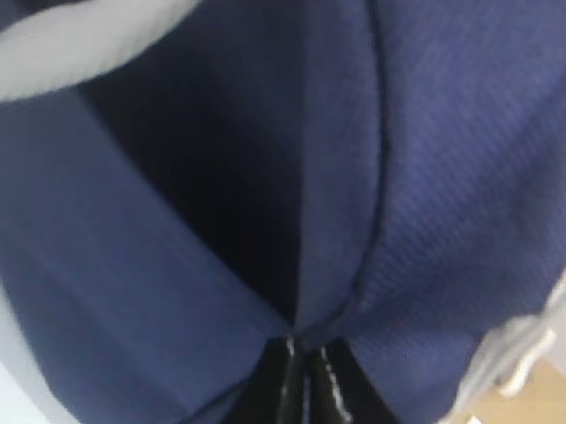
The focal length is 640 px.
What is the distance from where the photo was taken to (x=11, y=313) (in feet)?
0.73

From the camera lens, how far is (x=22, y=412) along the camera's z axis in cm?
21.6

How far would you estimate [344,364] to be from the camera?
103 millimetres

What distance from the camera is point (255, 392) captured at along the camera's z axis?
95mm

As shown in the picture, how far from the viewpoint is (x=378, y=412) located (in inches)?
3.49
